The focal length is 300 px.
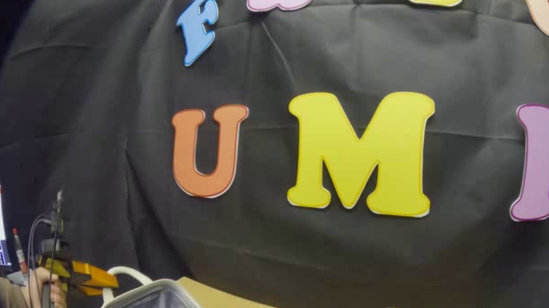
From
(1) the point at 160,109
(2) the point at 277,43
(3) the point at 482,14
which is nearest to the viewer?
(3) the point at 482,14

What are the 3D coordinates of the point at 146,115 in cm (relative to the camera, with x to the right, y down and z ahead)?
(-52.6, -20.3, 114.2)

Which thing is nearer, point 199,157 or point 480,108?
point 480,108

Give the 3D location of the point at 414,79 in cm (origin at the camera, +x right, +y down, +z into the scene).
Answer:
(32.5, -21.9, 64.7)

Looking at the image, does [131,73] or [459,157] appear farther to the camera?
[131,73]

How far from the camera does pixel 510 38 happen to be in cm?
52.8

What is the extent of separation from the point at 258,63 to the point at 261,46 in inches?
2.60

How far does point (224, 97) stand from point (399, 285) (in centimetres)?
81.0

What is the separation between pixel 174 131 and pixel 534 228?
1.163 meters

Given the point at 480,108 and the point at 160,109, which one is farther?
the point at 160,109

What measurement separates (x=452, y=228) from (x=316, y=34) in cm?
67.8

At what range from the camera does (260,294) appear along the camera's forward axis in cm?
84.2

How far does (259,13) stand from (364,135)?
586mm

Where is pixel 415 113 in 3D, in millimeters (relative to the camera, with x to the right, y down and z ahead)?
(322, -122, 639)

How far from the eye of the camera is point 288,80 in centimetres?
81.8

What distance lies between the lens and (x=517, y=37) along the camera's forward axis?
1.696ft

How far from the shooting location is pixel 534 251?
1.566 ft

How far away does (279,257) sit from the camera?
0.807 m

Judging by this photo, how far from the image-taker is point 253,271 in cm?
85.3

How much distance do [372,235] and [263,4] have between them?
0.859 metres

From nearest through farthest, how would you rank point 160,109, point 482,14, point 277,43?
point 482,14 → point 277,43 → point 160,109

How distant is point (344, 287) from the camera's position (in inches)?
27.91

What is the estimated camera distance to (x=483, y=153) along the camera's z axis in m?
0.559
